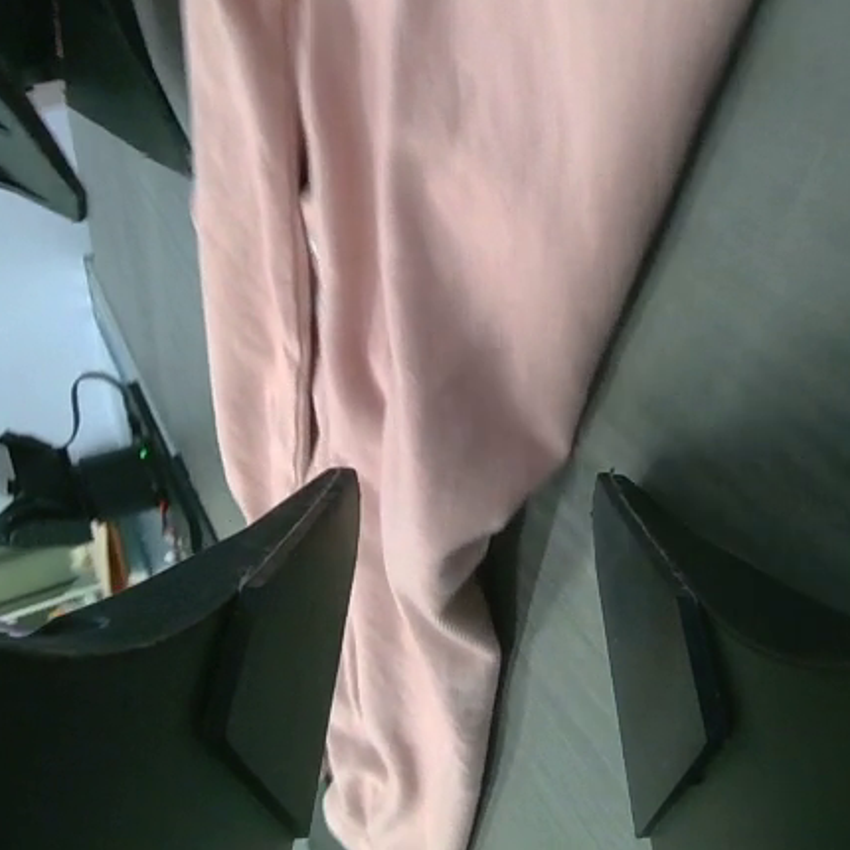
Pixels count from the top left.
Distance from the claw tips to the pink cloth at (491,87) is estimated at 8 cm.
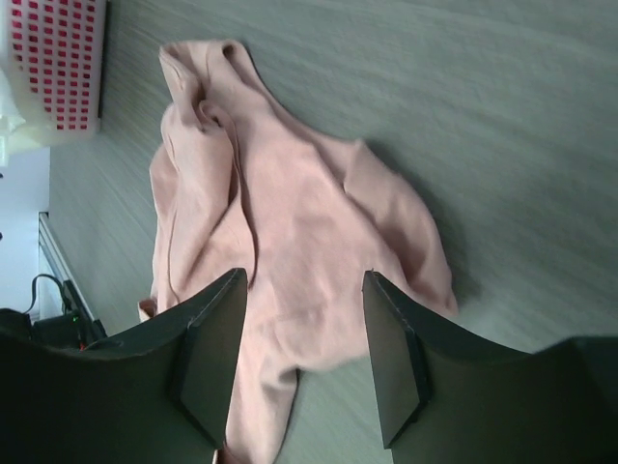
Distance from the claw tips to the pink cloth at (280,200) is estimated at 11 cm.
